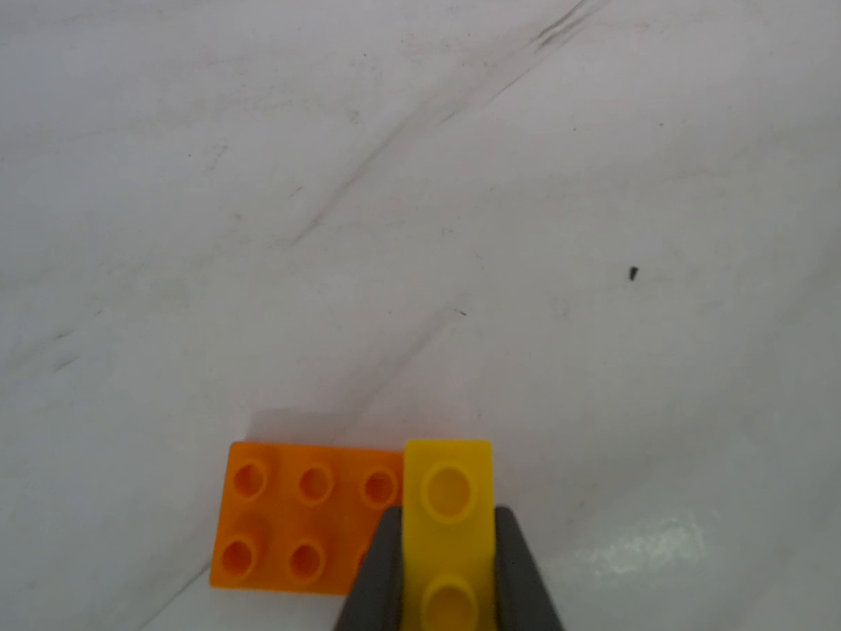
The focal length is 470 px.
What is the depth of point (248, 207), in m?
0.146
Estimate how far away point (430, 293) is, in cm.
14.2
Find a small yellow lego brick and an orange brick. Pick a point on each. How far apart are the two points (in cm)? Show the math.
Small yellow lego brick: at (450, 629), depth ≈ 7.4 cm
Orange brick: at (306, 498), depth ≈ 11.1 cm
Gap in the image plane ≈ 3.4 cm
Depth gap = 11.1 - 7.4 = 3.7 cm
Total distance = sqrt(gap in the image plane^2 + depth gap^2) = sqrt(3.4^2 + 3.7^2) = 5.0 cm
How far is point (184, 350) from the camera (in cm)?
13.5
